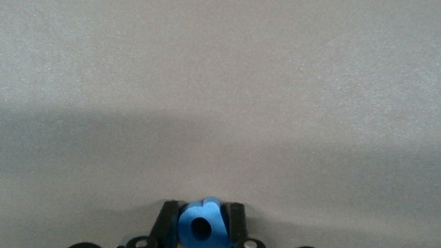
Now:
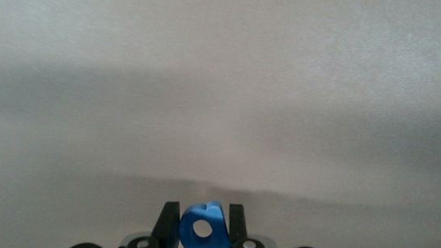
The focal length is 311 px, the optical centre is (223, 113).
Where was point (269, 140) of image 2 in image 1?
[203, 121]
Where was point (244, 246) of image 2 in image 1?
on the gripper
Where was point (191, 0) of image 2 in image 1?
out of view
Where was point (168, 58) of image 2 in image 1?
[80, 25]
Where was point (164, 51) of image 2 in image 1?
[74, 17]
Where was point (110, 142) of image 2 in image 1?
[8, 129]
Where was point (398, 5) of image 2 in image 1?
out of view
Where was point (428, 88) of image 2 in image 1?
[390, 52]
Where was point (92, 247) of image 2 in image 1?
on the gripper
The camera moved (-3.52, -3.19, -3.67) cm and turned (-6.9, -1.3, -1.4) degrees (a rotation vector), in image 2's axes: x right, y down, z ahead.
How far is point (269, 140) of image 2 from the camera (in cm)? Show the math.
In image 1: (203, 121)
Lens distortion: small
Corrected for the turn = (203, 121) rotated by (6.9, 1.3, 1.4) degrees = (210, 83)
Disparity in x = 210 - 269 = -59 px
Pixels from centre = 210 - 223 = -13 px
Depth = (focal length · move right - pixels from centre · move ahead) / disparity = (311 · (-3.52) - (-13) · (-3.67)) / (-59) = (-1094.72 - 47.71) / (-59) = -1142.43 / (-59) = 19.4 cm
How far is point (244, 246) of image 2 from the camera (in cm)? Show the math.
In image 1: it moves with the camera, so can't triangulate
Depth ≈ 11.6 cm
